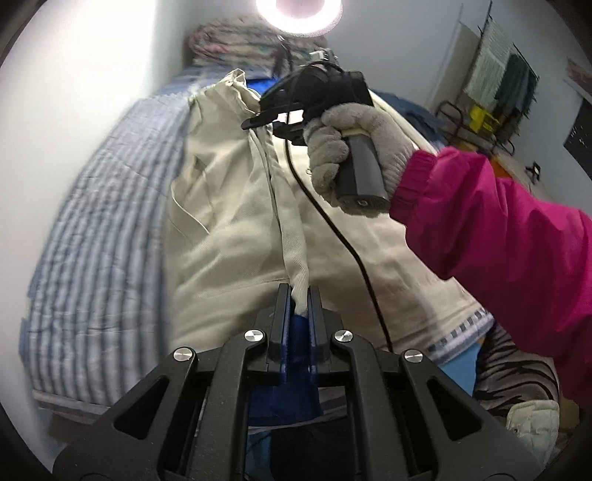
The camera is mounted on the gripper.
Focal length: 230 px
farthest of the surface at (140,84) and the surface at (347,270): the surface at (140,84)
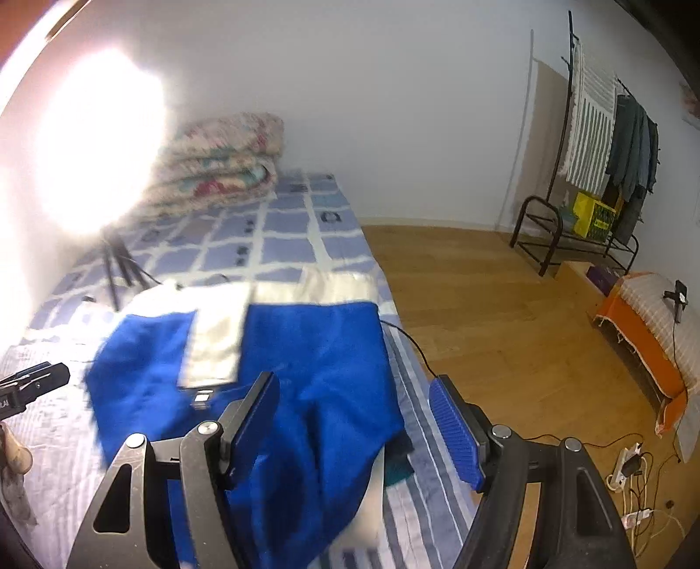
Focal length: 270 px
farthest of the surface at (376,364) and the surface at (520,327): the surface at (520,327)
